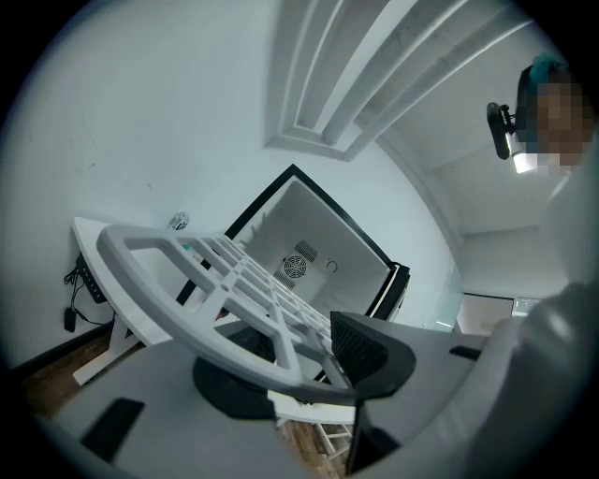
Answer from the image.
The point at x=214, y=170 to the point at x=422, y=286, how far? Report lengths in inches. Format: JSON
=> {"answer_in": 77.7}
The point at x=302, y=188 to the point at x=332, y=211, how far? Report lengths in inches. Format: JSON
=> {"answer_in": 3.6}
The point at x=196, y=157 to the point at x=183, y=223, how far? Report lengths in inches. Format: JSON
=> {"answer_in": 13.4}
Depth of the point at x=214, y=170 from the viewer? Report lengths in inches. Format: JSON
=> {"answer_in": 26.2}
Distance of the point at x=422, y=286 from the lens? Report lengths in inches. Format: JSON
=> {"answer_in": 44.7}
